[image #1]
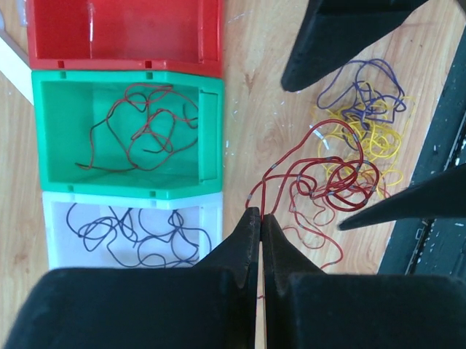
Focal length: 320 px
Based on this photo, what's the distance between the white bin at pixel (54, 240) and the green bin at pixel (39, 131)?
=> About 11.6 centimeters
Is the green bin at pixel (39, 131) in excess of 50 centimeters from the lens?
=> Nope
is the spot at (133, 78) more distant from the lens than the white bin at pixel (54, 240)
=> Nope
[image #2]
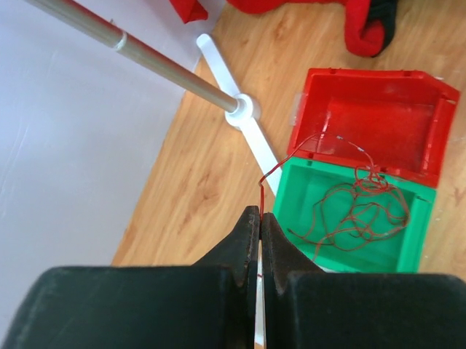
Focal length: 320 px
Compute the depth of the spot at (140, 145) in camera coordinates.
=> About 61.5 centimeters
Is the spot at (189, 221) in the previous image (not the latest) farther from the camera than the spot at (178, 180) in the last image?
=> Nope
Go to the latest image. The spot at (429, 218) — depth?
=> About 34.3 centimeters
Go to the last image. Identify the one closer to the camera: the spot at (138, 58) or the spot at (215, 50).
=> The spot at (138, 58)
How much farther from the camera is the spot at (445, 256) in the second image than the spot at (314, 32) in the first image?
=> 23.4 centimeters
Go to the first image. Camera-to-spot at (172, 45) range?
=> About 36.6 centimeters
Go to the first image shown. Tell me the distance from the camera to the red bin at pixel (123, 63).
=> About 30.0 centimeters
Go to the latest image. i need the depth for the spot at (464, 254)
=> About 34.4 centimeters
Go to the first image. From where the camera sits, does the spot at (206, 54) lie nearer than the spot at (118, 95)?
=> Yep
